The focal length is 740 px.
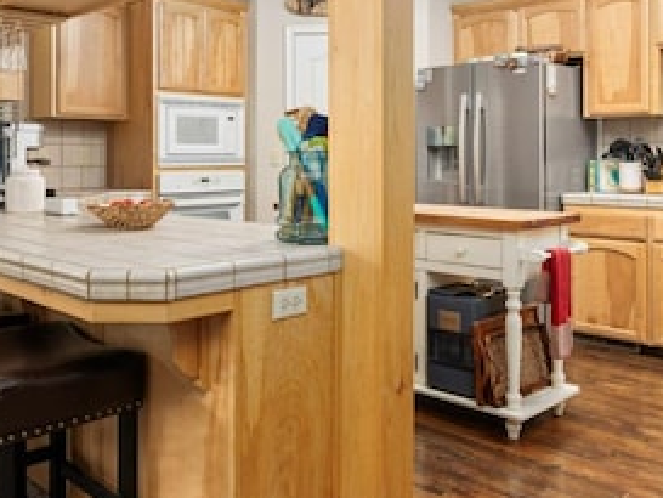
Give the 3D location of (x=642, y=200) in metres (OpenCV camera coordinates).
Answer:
(1.69, -0.29, 4.25)

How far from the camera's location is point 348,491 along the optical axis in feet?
6.27

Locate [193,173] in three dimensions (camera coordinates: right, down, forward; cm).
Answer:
(-85, -47, 438)

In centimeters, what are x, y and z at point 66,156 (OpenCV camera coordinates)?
(-160, -56, 425)

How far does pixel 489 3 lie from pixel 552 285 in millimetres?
2637

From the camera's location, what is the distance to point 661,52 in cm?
443

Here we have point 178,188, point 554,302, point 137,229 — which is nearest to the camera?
point 137,229

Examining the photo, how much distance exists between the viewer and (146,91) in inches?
163

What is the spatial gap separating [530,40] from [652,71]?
0.79 m

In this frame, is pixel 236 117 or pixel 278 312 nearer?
pixel 278 312

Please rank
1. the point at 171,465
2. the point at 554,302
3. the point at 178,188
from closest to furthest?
the point at 171,465
the point at 554,302
the point at 178,188

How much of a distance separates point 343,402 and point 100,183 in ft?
10.1

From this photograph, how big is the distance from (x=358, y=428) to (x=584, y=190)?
3.39 m

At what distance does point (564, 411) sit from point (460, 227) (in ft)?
3.10

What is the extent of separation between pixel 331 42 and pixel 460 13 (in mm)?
3671

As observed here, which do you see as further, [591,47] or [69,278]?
[591,47]

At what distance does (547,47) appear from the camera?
466cm

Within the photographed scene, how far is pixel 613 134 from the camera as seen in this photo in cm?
491

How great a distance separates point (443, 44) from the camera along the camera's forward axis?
5.14 m

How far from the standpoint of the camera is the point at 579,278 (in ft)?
14.8

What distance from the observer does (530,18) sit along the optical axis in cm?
483

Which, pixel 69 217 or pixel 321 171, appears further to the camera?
pixel 69 217

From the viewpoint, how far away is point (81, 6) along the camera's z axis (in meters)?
2.67
